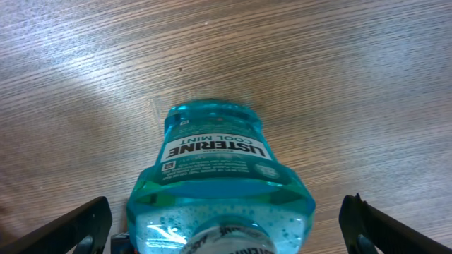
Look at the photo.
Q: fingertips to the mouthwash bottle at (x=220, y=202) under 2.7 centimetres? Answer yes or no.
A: yes
